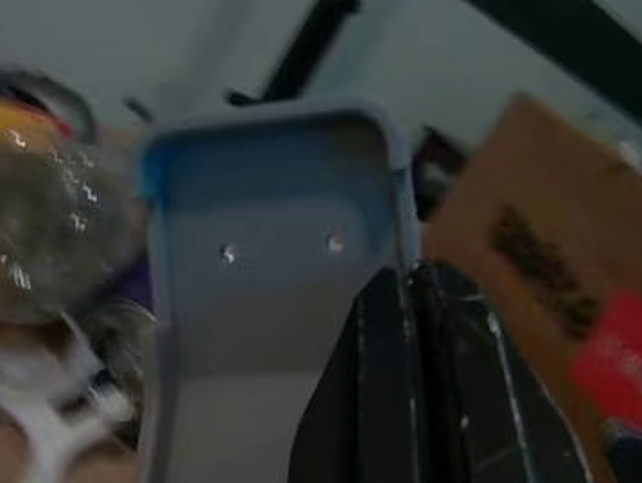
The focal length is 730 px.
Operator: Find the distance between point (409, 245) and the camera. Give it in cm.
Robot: Approx. 11.5 cm
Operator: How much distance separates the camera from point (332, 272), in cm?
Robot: Approx. 12.2 cm
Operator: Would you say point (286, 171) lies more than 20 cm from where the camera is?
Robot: No
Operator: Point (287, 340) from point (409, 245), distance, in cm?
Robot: Approx. 2.7 cm
